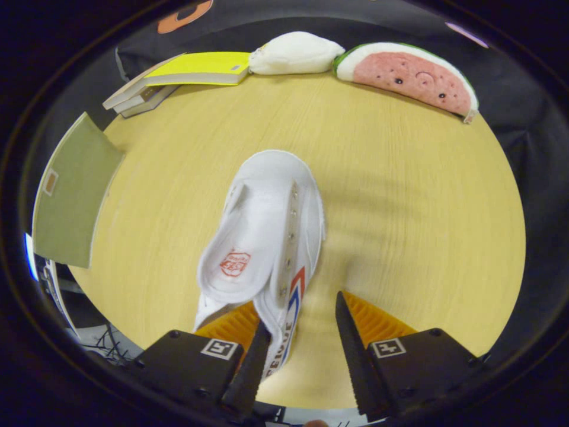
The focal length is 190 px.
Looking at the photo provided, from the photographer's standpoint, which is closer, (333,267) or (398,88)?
(333,267)

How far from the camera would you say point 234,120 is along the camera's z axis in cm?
25.7

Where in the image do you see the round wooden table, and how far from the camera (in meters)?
(396, 195), 0.183 meters

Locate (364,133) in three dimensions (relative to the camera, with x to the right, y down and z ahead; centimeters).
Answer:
(10.3, -12.4, 21.8)

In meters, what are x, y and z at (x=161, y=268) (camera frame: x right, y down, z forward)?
(-0.159, 0.077, 0.194)

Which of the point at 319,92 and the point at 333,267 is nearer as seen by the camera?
the point at 333,267

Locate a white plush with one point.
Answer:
(296,53)

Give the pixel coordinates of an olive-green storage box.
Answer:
[73,195]

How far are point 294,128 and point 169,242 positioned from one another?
23.1cm

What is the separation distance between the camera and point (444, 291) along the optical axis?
13.5cm

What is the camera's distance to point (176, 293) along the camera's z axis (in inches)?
7.14

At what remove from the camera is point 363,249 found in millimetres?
169

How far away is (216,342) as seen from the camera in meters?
0.067

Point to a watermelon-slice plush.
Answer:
(408, 75)

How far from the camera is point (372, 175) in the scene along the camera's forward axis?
195mm

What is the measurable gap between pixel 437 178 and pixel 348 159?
0.411ft

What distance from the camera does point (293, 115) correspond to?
243mm

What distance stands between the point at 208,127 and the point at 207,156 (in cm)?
7.3

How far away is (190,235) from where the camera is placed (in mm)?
202

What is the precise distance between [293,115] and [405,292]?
29.2cm

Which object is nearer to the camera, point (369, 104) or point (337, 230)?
point (337, 230)

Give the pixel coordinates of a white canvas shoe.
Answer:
(266, 231)
